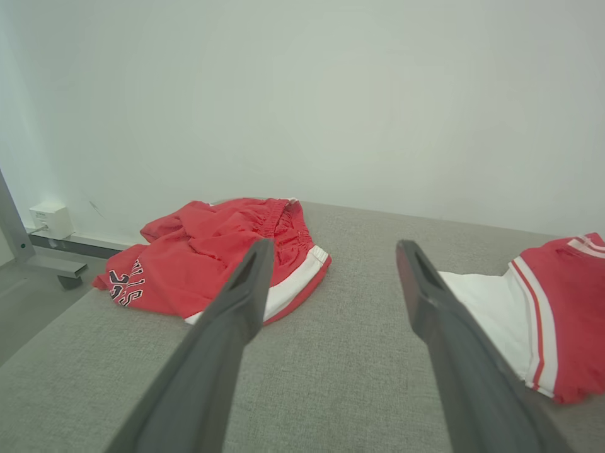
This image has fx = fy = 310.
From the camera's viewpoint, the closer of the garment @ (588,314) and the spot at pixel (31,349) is the garment @ (588,314).
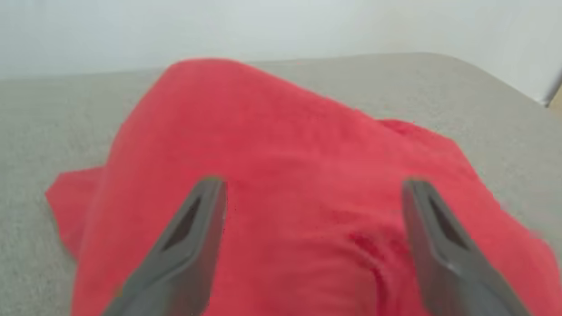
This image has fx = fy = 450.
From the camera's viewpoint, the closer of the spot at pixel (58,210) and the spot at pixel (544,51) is the spot at pixel (58,210).
